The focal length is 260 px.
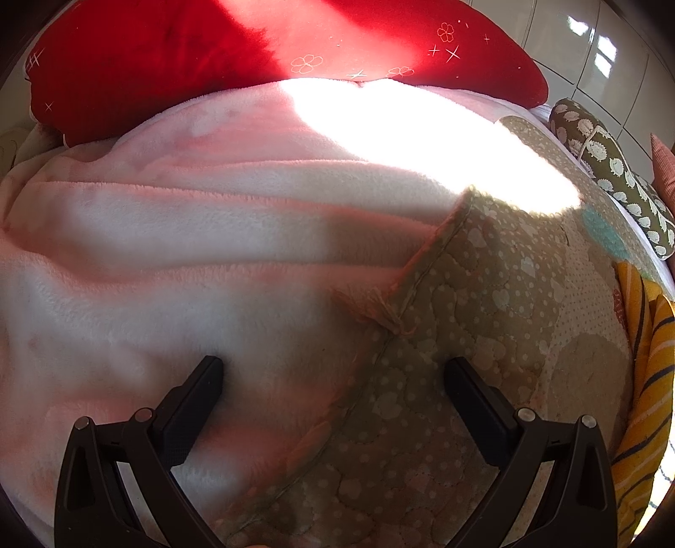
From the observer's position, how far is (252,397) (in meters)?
0.083

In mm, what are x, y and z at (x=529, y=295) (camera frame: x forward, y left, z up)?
(111, -104, -6)

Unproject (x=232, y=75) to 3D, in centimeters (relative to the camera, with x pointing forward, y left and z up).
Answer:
(20.0, 11.2, 22.9)

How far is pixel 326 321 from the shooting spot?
3.64 inches

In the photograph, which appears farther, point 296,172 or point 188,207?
point 296,172

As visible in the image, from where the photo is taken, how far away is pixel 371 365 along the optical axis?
8.5 cm

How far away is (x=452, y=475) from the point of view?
0.071m

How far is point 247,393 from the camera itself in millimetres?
84

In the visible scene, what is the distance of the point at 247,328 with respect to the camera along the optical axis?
0.092 m

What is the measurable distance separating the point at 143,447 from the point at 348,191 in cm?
14.1

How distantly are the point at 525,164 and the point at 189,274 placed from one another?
284 mm

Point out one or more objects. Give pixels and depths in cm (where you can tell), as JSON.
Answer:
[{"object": "brown patterned bolster", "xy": [612, 169]}, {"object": "red pillow", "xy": [253, 51]}, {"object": "pink fleece blanket", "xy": [169, 253], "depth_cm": 10.7}, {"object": "quilted dotted bedspread", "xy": [485, 316], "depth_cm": 10.3}, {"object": "yellow striped garment", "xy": [646, 380]}]

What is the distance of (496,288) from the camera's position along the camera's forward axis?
110mm

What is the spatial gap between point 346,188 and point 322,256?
0.164 feet

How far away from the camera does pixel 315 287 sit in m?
0.099

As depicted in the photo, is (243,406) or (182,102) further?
(182,102)

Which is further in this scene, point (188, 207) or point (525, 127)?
point (525, 127)

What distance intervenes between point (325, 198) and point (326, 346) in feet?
0.252
